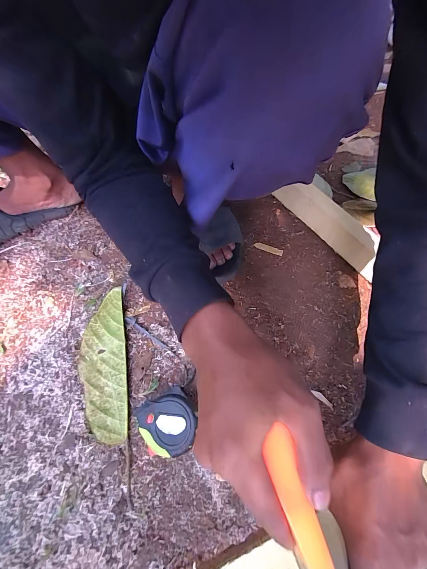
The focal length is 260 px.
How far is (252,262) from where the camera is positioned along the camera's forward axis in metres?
0.51

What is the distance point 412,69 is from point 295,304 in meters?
0.34

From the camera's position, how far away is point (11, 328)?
0.45 m

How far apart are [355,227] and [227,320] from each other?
0.38 meters

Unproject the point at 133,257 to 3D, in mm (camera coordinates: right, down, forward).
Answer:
(-79, -26, 257)

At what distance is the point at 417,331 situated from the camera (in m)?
0.23

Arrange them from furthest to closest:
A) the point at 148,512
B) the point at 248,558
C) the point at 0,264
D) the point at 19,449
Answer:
1. the point at 0,264
2. the point at 19,449
3. the point at 148,512
4. the point at 248,558

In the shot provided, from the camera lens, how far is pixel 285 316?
1.504 feet

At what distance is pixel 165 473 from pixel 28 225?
0.53 metres

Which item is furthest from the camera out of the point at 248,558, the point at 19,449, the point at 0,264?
the point at 0,264

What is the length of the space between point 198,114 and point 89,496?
464mm

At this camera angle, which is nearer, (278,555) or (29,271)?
(278,555)

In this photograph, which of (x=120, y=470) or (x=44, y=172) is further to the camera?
(x=44, y=172)

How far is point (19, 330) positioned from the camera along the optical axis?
453 millimetres

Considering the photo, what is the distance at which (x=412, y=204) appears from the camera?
229mm

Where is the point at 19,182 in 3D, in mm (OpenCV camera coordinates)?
(-360, -189, 479)

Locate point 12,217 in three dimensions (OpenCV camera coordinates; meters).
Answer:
(-0.396, -0.132, 0.507)

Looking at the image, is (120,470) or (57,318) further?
(57,318)

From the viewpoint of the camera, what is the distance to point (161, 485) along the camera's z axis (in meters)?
0.35

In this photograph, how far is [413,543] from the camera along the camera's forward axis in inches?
8.45

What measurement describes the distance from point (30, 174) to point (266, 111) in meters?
0.49

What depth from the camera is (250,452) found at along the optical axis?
0.485 feet

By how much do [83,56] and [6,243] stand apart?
465 millimetres
